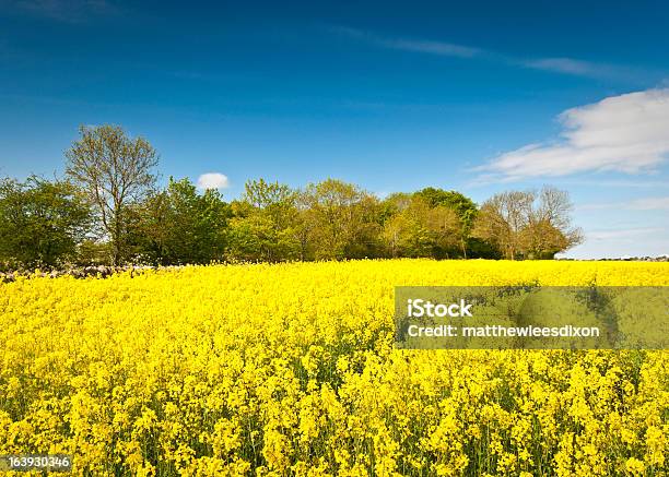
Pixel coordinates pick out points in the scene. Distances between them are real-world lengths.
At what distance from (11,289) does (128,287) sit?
3668mm

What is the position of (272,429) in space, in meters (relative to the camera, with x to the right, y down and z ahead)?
(-0.70, 2.18, 5.17)

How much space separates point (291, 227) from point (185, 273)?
2034cm

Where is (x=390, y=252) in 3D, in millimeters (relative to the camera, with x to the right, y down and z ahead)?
(6110, 1542, 49281)

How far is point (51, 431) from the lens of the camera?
5.56 m

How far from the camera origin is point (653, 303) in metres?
11.8

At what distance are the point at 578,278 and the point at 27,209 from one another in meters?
31.6

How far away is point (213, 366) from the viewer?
704 centimetres

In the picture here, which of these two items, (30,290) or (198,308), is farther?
(30,290)

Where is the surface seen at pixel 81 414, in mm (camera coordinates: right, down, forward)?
(-3096, 2153, 5555)

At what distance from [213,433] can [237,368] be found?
2082 mm

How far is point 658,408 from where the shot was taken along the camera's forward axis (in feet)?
19.8

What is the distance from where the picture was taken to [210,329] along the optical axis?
10.2 meters

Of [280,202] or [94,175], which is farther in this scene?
[280,202]

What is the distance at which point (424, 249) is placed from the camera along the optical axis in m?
53.3

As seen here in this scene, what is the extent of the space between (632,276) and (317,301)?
15695mm

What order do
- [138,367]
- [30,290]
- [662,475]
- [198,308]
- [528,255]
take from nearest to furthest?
[662,475], [138,367], [198,308], [30,290], [528,255]

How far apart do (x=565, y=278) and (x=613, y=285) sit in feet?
9.74

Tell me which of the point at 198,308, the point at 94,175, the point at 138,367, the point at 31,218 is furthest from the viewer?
the point at 94,175

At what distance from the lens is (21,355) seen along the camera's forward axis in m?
8.55

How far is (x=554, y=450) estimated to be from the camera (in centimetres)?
575

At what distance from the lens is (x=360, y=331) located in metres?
10.0

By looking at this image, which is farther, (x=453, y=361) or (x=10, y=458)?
(x=453, y=361)
